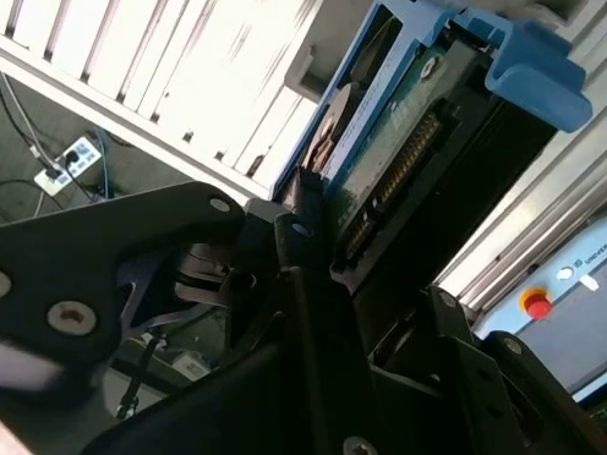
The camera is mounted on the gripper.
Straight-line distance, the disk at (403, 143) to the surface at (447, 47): 0.027m.
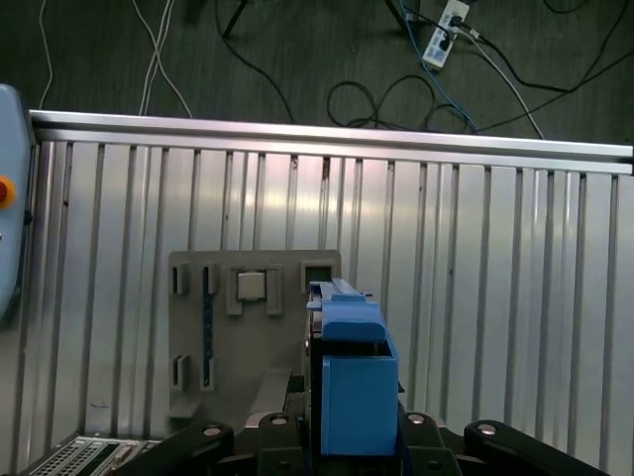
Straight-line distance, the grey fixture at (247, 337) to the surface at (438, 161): 0.317m.
